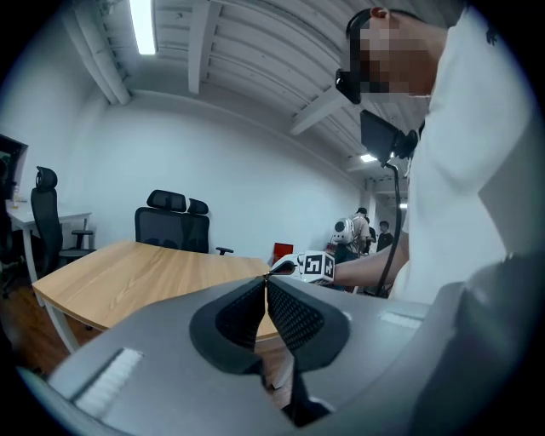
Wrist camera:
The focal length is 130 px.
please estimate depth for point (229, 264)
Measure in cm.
approximately 78cm
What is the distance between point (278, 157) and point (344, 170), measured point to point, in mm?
approximately 1373mm
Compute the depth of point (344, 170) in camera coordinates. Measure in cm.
approximately 213cm
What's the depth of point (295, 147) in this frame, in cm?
approximately 166cm
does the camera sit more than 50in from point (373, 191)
yes
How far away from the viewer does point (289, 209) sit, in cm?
approximately 172cm
